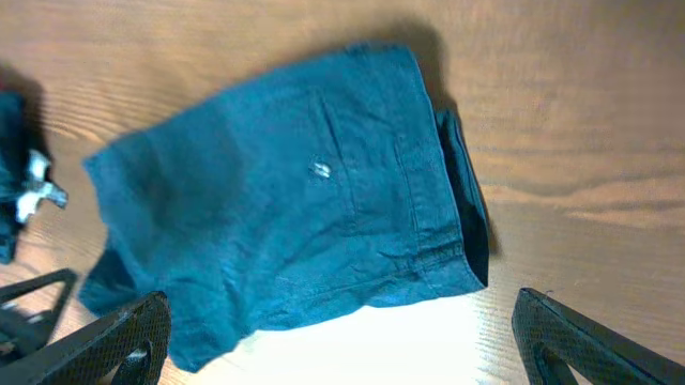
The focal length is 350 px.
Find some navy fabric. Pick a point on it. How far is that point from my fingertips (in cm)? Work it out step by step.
Where the fingertips would meet: pixel (338, 318), depth ≈ 9.5 cm
Navy fabric: pixel (291, 203), depth ≈ 36.4 cm
Forward = object depth - fingertip depth = 36.4 - 9.5 = 26.9 cm
Right of the fingertips ≈ -4.9 cm
Down from the fingertips ≈ -2.1 cm
Straight-line distance = sqrt(forward^2 + right^2 + down^2) = sqrt(26.9^2 + (-4.9)^2 + (-2.1)^2) = 27.4 cm
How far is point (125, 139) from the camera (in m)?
0.467
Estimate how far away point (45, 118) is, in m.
0.556
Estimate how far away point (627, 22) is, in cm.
27.7
